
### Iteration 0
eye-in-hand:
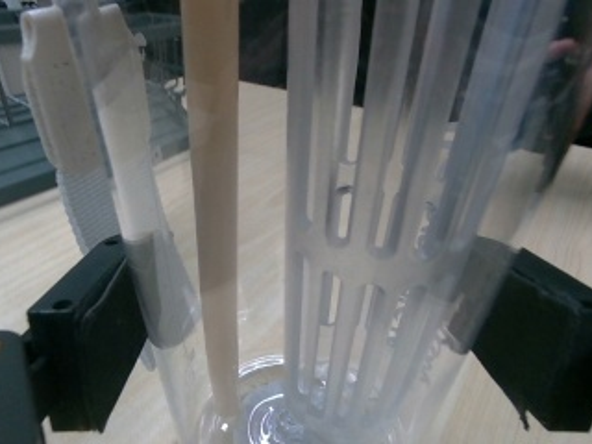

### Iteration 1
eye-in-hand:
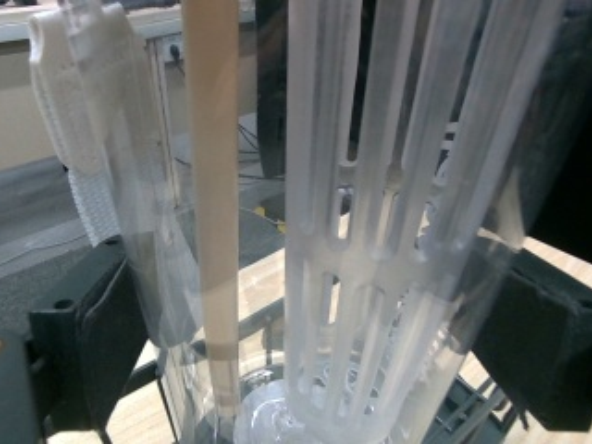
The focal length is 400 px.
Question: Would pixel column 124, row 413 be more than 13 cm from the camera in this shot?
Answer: Yes

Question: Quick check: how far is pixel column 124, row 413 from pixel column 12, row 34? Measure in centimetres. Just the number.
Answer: 122.5

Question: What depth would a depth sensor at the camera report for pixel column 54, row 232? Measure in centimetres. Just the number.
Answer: 146.5

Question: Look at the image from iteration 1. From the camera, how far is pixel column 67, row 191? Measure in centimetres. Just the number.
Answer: 170.8

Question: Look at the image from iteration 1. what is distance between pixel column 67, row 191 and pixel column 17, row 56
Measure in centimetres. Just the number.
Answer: 75.0

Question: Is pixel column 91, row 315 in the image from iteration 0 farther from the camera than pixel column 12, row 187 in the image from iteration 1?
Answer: No

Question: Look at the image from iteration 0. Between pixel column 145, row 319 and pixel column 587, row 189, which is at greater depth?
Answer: pixel column 587, row 189

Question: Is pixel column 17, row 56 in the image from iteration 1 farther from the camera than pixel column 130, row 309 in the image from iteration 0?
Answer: Yes

